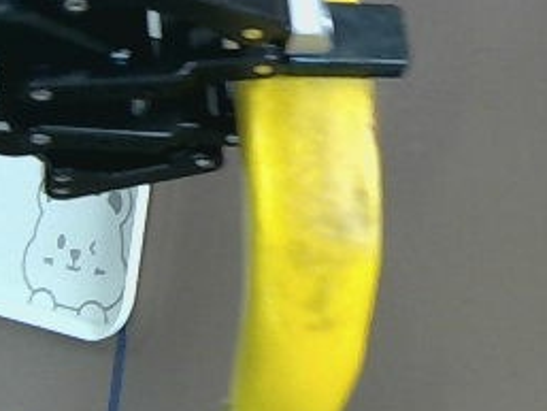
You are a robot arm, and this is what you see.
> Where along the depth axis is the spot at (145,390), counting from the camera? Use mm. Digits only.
674
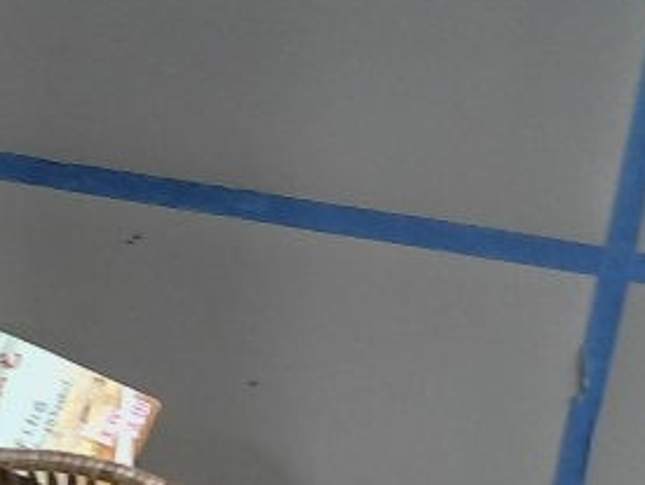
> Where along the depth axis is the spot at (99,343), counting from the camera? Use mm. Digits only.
370
